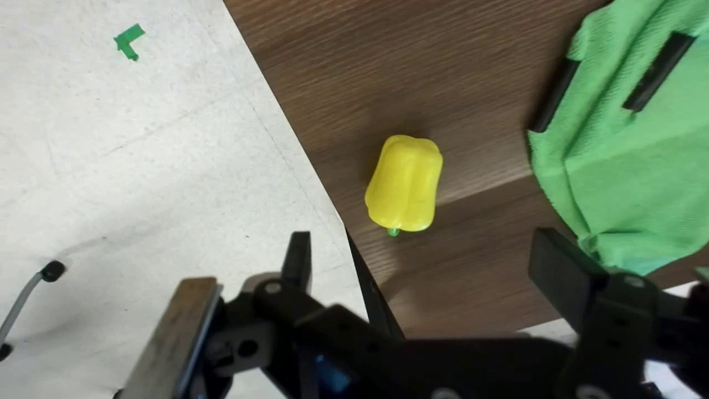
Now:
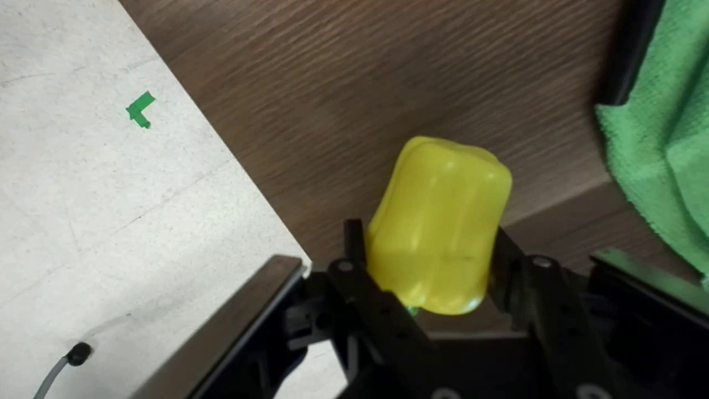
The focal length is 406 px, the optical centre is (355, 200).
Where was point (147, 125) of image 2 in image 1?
[135, 58]
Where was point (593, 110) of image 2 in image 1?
[526, 132]
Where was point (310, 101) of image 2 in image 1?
[352, 105]
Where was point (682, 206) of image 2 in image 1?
[570, 194]
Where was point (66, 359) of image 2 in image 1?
[41, 275]
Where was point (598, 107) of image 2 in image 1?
[529, 131]
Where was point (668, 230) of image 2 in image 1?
[562, 208]
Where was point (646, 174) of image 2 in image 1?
[552, 173]
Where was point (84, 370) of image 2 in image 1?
[58, 286]
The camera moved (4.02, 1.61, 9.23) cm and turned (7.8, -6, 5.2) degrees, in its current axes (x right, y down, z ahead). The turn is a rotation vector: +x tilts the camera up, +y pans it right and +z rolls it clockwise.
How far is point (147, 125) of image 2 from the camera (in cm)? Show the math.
Match in image 1: (135, 58)
Lens distortion: small
With the camera's turn undone = (135, 58) rotated by (-7.8, 6, -5.2) degrees = (185, 140)
Parallax in x = 185 - 147 = 38 px
Pixels from centre = 185 - 355 = -170 px
Depth = (focal length * move right - pixels from centre * move ahead) / parallax = (406 * 4.02 - (-170) * 9.23) / 38 = (1632.12 - (-1569.1)) / 38 = 3201.22 / 38 = 84.2 cm
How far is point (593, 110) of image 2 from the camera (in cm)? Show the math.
Match in image 1: (526, 132)
Lens distortion: small
With the camera's turn undone = (526, 132) rotated by (-7.8, 6, -5.2) degrees = (570, 168)
Parallax in y = 168 - 110 = 58 px
Pixels from centre = 168 - 200 = -32 px
Depth = (focal length * move down - pixels from centre * move ahead) / parallax = (406 * 1.61 - (-32) * 9.23) / 58 = (653.66 - (-295.36)) / 58 = 949.02 / 58 = 16.4 cm
